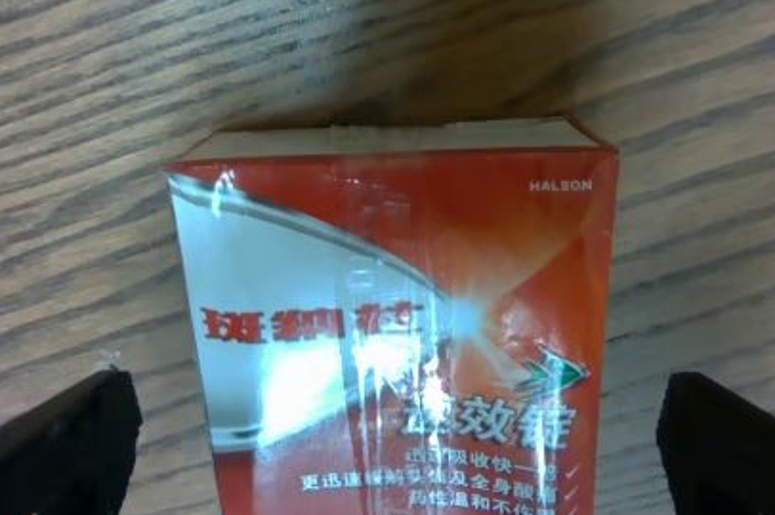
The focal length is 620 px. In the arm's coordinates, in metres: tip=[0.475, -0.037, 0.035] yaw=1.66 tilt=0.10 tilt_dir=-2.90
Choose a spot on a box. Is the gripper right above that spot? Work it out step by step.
Box: pixel (397, 248)
Spot straight below the gripper: (389, 382)
Gap right in the picture ≈ 0.001 m
Gap up in the picture ≈ 0.023 m
Picture right, in the arm's axes = (cos(yaw), sin(yaw)) = (cos(1.66), sin(1.66)) = (-0.089, 0.996)
Picture up, in the arm's axes = (-sin(yaw), cos(yaw)) = (-0.996, -0.089)
Move = gap right · picture right + gap up · picture up = 0.001 · (-0.089, 0.996) + 0.023 · (-0.996, -0.089) = (-0.023, -0.001) m
Goal = tip + move = (0.475, -0.037) + (-0.023, -0.001) = (0.452, -0.038) m
Length of the move = √((-0.023)² + (-0.001)²) = 0.023 m
Lined up (within 0.02 m)? 0.023 ≥ 0.02, so no
